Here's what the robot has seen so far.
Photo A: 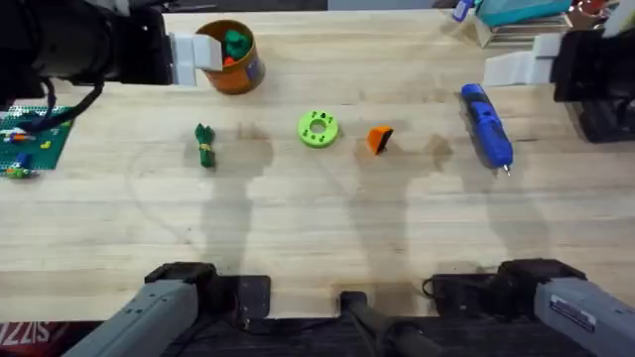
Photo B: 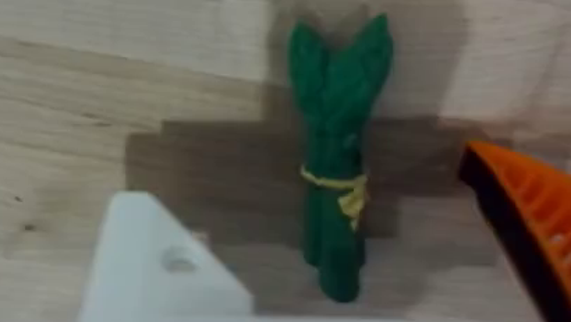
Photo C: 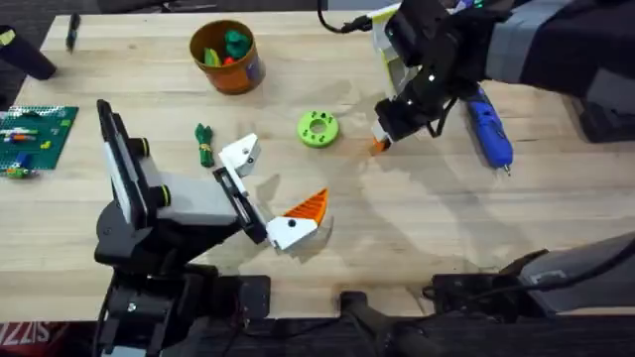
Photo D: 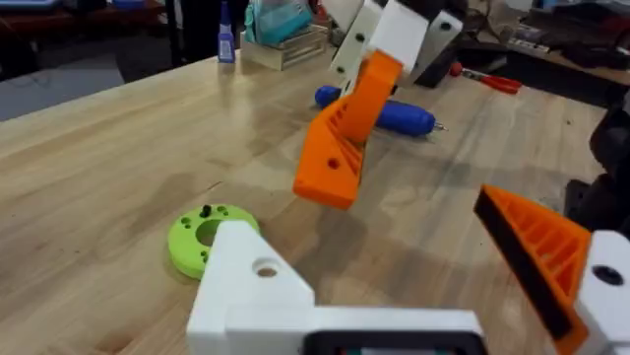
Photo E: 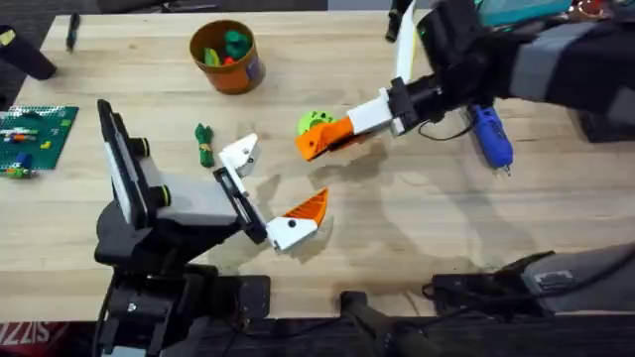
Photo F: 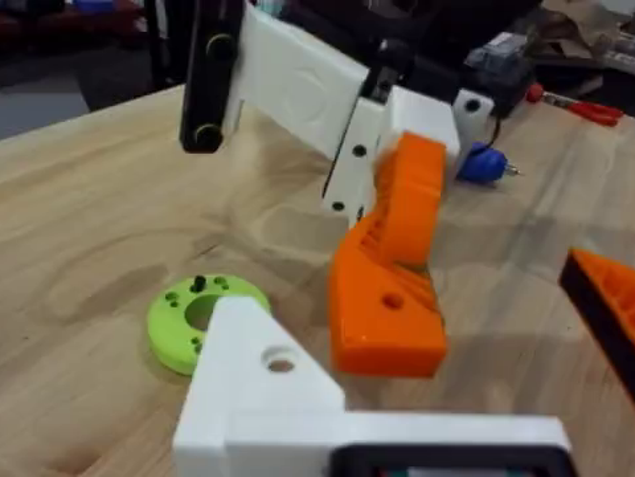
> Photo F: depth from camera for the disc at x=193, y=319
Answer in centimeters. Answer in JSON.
{"result_cm": 37.0}
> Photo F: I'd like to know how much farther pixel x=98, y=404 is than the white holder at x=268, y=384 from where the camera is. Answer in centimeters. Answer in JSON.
{"result_cm": 18.7}
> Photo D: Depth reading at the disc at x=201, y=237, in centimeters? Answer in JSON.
{"result_cm": 36.5}
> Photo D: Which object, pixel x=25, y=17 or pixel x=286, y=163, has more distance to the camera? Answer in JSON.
{"result": "pixel x=25, y=17"}
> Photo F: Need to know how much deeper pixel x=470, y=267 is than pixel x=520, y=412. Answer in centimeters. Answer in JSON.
{"result_cm": 12.6}
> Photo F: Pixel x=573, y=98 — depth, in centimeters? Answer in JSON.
{"result_cm": 88.6}
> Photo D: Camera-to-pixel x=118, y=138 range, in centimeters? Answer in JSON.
{"result_cm": 50.0}
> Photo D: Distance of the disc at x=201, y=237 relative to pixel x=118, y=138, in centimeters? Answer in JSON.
{"result_cm": 23.8}
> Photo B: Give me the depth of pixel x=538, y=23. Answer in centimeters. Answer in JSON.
{"result_cm": 15.2}
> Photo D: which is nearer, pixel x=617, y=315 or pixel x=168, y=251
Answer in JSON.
{"result": "pixel x=617, y=315"}
